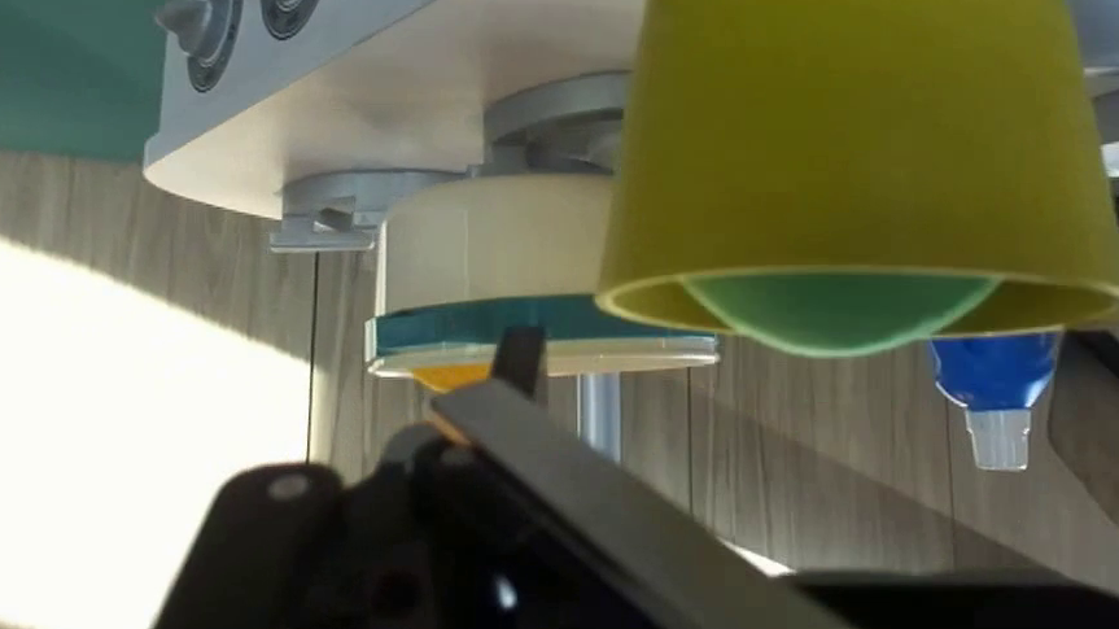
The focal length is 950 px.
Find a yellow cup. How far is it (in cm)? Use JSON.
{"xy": [860, 140], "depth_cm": 11.7}
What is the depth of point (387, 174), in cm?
40.3
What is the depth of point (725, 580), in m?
0.083
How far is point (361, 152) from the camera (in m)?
0.373
